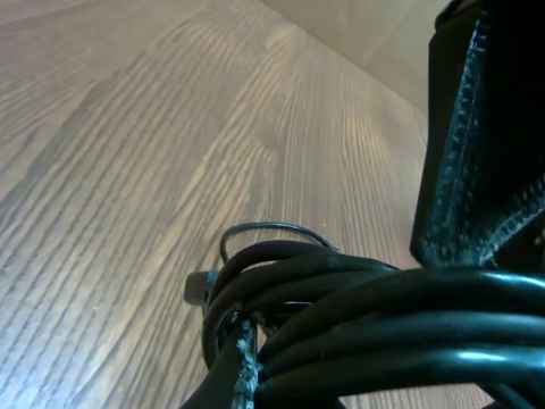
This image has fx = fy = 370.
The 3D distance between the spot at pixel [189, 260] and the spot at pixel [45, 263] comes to 90 millimetres.
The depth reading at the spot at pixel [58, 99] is 306 millimetres.
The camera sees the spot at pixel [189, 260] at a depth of 268 millimetres.
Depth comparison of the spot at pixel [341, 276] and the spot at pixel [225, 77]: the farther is the spot at pixel [225, 77].
